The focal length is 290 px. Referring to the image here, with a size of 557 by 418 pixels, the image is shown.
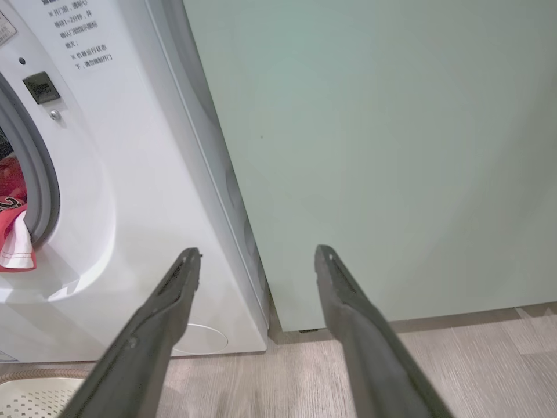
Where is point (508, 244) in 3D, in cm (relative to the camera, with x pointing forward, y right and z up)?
(34.1, 26.5, -4.2)

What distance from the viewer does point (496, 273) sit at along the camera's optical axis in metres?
0.375

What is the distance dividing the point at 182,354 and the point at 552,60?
596mm

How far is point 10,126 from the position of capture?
0.747 feet

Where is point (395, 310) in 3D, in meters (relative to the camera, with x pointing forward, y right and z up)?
(0.421, 0.168, -0.148)

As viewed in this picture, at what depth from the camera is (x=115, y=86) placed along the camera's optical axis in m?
0.199

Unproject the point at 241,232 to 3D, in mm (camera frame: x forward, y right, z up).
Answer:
(340, -46, -30)

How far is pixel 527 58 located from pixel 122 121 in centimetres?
31.3

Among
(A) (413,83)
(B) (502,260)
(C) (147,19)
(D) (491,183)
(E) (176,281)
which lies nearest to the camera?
(E) (176,281)

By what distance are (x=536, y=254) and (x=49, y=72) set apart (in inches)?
21.34

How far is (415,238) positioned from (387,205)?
0.064 meters

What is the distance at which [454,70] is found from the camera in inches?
8.56

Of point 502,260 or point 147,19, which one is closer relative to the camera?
point 147,19

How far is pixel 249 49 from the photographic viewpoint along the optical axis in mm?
198

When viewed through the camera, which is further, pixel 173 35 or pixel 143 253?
pixel 143 253

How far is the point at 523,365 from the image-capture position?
0.439m

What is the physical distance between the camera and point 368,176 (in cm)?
27.2

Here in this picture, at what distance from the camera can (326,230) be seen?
0.312 m

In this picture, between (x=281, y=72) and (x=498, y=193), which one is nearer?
(x=281, y=72)

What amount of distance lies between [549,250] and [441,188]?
195mm

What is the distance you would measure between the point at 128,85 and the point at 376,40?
18.2 cm

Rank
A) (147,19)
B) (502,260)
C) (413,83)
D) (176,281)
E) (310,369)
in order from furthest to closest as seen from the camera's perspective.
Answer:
(310,369), (502,260), (413,83), (147,19), (176,281)

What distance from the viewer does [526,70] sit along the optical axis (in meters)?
0.220
